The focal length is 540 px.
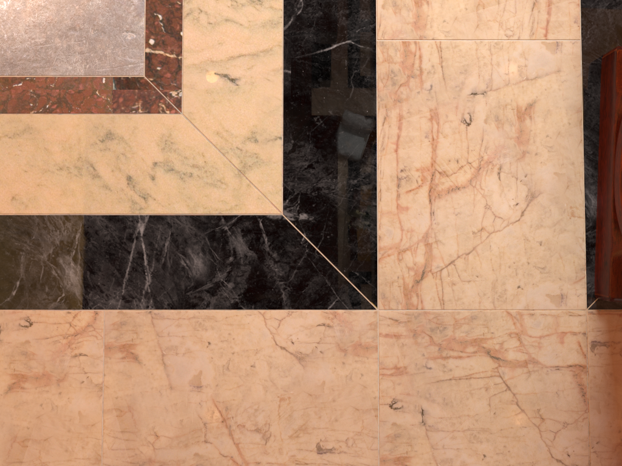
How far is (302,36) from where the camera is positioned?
1318 mm

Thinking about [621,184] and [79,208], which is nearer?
[621,184]

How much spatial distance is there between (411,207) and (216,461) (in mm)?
763

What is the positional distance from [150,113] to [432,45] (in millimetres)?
708

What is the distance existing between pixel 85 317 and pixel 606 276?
1.23 metres

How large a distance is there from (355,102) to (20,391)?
1062mm

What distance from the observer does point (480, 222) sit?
1299 mm

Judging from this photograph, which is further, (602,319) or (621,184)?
(602,319)

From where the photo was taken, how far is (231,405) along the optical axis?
50.5 inches

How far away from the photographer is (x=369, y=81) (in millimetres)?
1312

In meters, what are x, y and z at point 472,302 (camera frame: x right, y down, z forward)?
(0.39, 0.22, 1.29)

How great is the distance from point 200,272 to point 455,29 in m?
0.86

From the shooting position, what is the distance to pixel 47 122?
131cm

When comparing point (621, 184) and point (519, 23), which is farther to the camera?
point (519, 23)

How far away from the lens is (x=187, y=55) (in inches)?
51.8

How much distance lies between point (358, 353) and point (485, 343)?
30 centimetres

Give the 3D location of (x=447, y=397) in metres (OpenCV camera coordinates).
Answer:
(0.33, 0.44, 1.28)

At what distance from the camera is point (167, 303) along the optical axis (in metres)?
1.29

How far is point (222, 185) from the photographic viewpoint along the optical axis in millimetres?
1302

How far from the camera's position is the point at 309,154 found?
131 centimetres

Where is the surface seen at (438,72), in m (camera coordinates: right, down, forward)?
(0.31, -0.34, 1.31)
